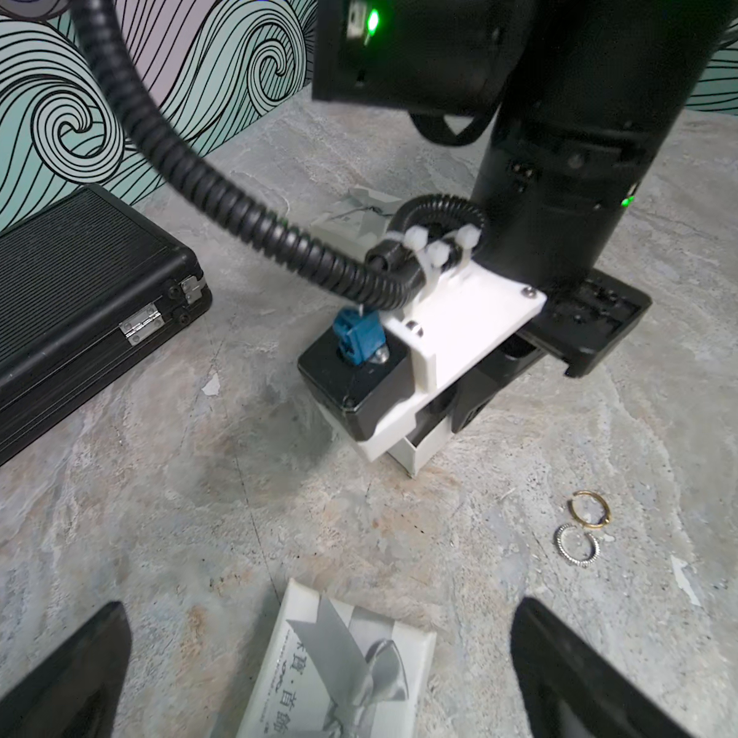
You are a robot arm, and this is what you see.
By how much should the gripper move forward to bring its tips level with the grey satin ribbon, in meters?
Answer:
0.041 meters.
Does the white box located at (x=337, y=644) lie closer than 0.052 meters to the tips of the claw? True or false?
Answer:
False.
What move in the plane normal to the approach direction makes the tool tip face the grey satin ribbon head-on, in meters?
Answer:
Right 0.018 meters and down 0.099 meters.
